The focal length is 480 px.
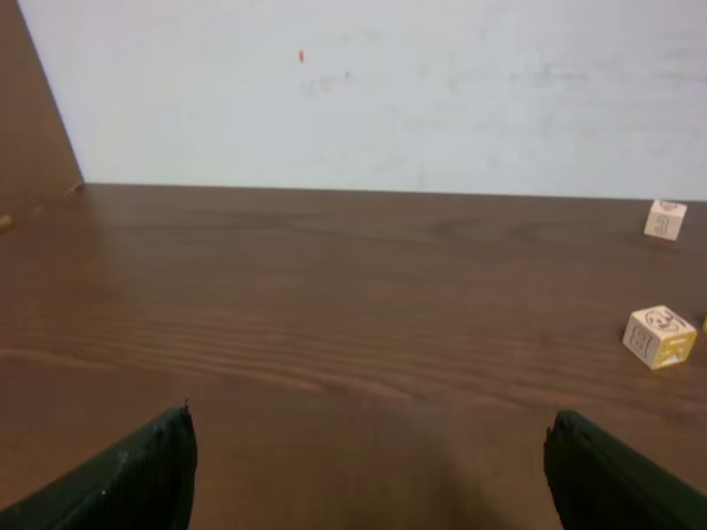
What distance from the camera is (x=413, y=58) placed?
1.744 ft

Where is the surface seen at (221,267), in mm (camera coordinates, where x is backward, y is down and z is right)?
(-486, 2, -132)

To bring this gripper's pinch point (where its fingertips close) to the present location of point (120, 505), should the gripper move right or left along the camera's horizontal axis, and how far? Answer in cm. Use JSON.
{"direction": "left", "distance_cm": 3.7}

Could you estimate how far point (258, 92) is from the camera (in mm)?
590

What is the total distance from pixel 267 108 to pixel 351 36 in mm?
137

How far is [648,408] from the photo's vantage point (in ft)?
0.980

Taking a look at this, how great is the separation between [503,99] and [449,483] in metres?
0.425

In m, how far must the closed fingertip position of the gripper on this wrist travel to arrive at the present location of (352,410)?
0.230

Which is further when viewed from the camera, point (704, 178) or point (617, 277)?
point (704, 178)

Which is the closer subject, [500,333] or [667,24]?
[500,333]

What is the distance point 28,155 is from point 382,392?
56.2 cm

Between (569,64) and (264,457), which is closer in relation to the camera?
(264,457)

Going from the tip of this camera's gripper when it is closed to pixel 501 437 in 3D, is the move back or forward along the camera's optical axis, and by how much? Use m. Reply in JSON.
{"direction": "forward", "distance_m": 0.193}

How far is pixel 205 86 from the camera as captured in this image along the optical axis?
59.9 centimetres

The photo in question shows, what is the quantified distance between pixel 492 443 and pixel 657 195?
0.429 metres

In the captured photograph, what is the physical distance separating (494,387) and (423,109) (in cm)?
35.4

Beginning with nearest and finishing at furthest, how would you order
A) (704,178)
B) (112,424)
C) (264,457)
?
(264,457) < (112,424) < (704,178)

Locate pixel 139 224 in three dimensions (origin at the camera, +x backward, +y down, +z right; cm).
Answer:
(-58.4, -4.9, -25.7)

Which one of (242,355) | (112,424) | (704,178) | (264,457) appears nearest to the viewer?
(264,457)

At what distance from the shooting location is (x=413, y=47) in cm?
52.6

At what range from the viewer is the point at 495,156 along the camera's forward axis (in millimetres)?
568

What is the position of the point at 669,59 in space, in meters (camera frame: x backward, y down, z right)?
(-0.480, -0.214, 0.328)

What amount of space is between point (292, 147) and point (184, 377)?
1.167 feet

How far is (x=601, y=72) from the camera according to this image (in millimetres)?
499

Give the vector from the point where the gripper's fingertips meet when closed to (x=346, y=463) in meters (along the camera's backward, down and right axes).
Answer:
(-0.187, 0.083, -0.006)

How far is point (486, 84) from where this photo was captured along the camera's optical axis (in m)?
0.529

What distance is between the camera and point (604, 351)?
34.6cm
